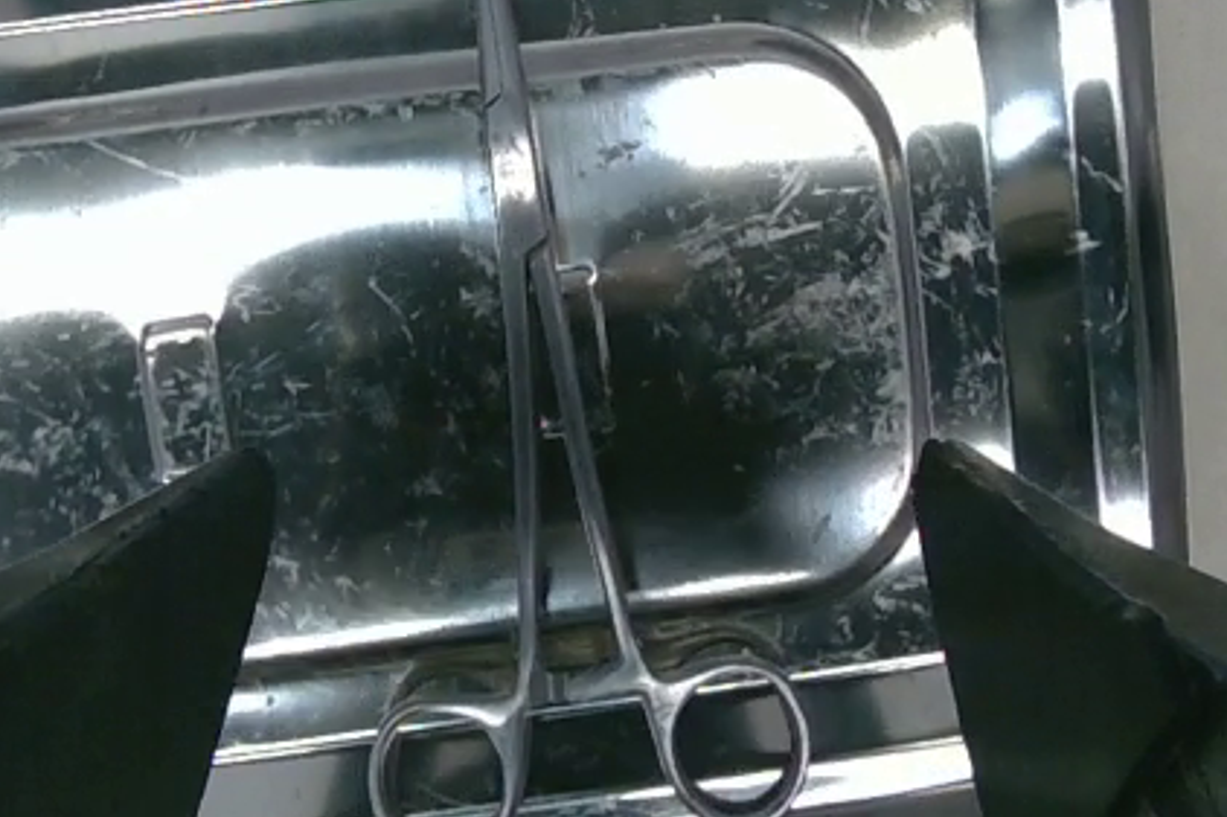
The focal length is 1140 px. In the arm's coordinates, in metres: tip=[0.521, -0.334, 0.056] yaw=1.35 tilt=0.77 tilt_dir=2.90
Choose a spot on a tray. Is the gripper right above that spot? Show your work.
Tray: at (106, 132)
Spot straight below the gripper: (598, 417)
Gap right in the picture ≈ -0.074 m
Gap up in the picture ≈ 0.043 m
Picture right, in the arm's axes = (cos(yaw), sin(yaw)) = (cos(1.35), sin(1.35)) = (0.219, 0.976)
Picture up, in the arm's axes = (-sin(yaw), cos(yaw)) = (-0.976, 0.219)
Move = gap right · picture right + gap up · picture up = -0.074 · (0.219, 0.976) + 0.043 · (-0.976, 0.219) = (-0.058, -0.063) m
Goal = tip + move = (0.521, -0.334) + (-0.058, -0.063) = (0.463, -0.397) m
Length of the move = √((-0.058)² + (-0.063)²) = 0.086 m
Lined up (within 0.02 m)? 0.086 ≥ 0.02, so no
